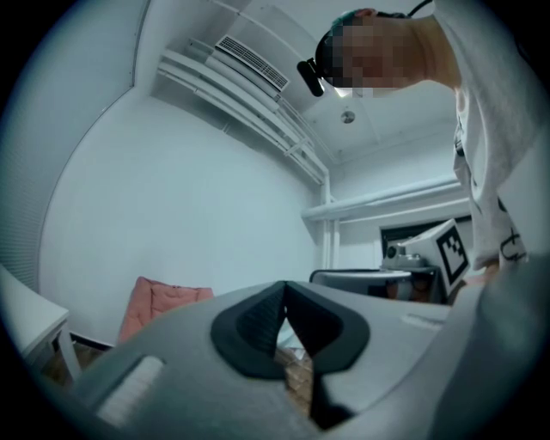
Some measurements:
Answer this for the image: the spot at pixel 381,237 closer to the camera than the spot at pixel 190,276? (Y/N)

N.

Say how far the spot at pixel 180,248 is from the spot at pixel 272,275. I need it in centimeters. Leave out the unit.

110.8

Give an estimate of the distance between the spot at pixel 202,171 and the spot at pixel 381,237. I need it in centimeters. Leave out the unit.

247.5

Which one's nearer, the spot at pixel 302,189 or the spot at pixel 202,171?

spot at pixel 202,171

Need depth of the spot at pixel 180,248 from the camera. I need it in centimeters. Leave out the unit.

96.7

I'd like to know which is nearer the camera: the spot at pixel 272,275 or the spot at pixel 186,205.

spot at pixel 186,205

